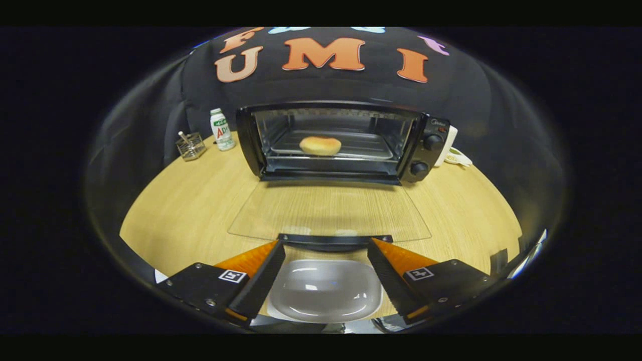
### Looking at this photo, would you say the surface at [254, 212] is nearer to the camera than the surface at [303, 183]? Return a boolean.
true

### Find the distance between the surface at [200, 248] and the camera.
I'd estimate 20.6 centimeters.

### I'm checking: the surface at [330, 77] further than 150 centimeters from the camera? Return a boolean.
false

